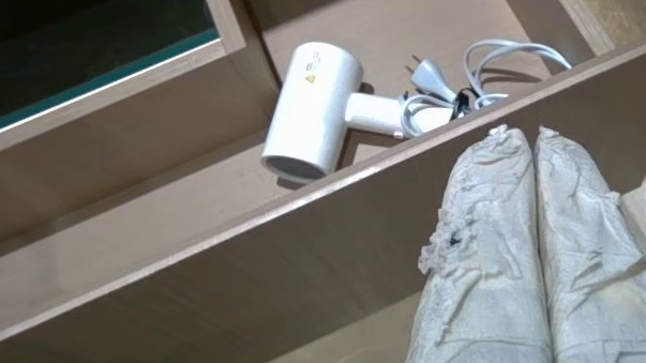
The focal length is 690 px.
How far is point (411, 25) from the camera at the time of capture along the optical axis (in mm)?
684

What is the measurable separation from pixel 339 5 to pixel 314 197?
358 millimetres

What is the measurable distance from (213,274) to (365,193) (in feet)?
0.352

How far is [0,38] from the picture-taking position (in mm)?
867

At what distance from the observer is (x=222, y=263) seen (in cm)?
44.2

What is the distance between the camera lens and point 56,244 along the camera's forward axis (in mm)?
685

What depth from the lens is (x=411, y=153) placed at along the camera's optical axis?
0.411 m

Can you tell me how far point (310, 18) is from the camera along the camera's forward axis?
72.2 cm

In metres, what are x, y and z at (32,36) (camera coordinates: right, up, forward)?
(-0.314, 0.160, 0.856)

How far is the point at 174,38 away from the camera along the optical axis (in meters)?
0.807

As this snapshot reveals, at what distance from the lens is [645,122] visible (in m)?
0.487

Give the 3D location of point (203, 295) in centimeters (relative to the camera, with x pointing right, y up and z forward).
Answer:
(-7.4, -7.3, 46.9)

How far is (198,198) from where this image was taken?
0.667 m

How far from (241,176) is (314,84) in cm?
11.8

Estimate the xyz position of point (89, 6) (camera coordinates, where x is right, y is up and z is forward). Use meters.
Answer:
(-0.255, 0.196, 0.856)
